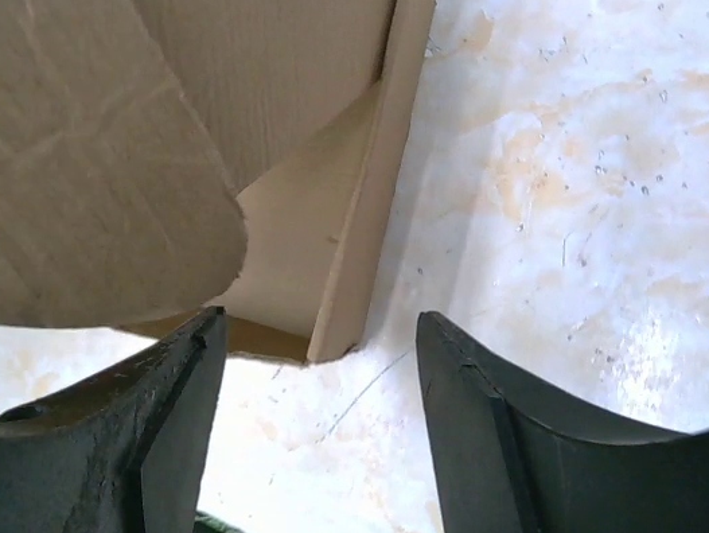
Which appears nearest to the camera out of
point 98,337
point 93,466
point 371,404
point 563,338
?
point 93,466

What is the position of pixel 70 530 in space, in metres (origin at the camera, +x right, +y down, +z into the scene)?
(-0.034, 0.032, 0.061)

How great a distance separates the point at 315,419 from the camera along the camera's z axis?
0.885 ft

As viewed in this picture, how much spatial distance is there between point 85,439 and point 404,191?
219 mm

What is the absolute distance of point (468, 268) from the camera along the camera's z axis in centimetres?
25.4

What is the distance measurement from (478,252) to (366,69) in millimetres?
101

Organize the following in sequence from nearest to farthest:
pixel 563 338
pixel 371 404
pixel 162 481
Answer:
pixel 162 481, pixel 563 338, pixel 371 404

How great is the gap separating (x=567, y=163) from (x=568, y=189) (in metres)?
0.012

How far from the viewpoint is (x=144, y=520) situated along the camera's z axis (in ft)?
0.269

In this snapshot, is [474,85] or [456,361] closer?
[456,361]

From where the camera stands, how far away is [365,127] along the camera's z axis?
0.887 ft

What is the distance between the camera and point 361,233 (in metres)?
0.224

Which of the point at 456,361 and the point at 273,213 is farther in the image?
the point at 273,213

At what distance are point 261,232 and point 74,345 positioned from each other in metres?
0.142

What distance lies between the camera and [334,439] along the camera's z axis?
0.873 ft

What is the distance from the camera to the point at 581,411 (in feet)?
0.271

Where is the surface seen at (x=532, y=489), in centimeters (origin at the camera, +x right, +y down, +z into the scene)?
(2.3, 2.9, 6.9)

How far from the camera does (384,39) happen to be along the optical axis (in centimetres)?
21.3

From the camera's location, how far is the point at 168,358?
0.335 ft

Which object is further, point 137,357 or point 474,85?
point 474,85

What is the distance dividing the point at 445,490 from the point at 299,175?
0.642ft

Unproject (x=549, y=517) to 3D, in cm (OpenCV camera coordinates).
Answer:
(2.4, 3.0, 6.5)

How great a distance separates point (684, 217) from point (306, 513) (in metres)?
0.225
